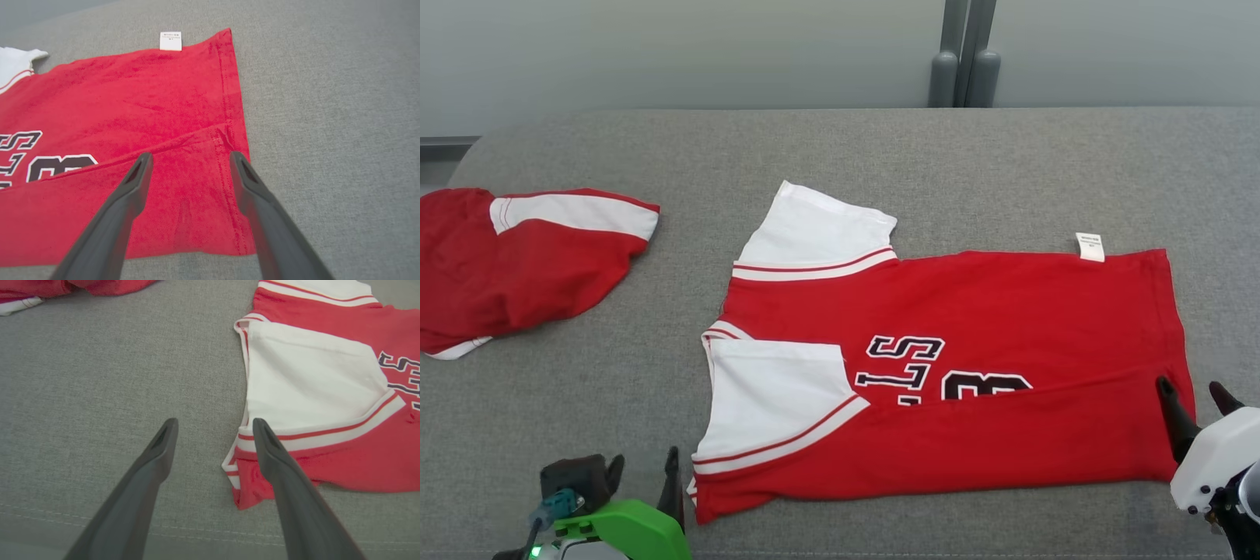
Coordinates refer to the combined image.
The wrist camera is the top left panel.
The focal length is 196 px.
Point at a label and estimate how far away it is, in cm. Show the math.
Location: (170, 41)
Edges: (159, 41), (181, 41)
Apparent size = 181 - 159 = 22 px
True size ≈ 2.6 cm
Depth = focal length * true size / apparent size = 196 * 2.6 / 22 = 23.2 cm
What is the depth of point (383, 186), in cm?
14.9
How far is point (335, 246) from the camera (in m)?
0.141
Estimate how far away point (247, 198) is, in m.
0.081
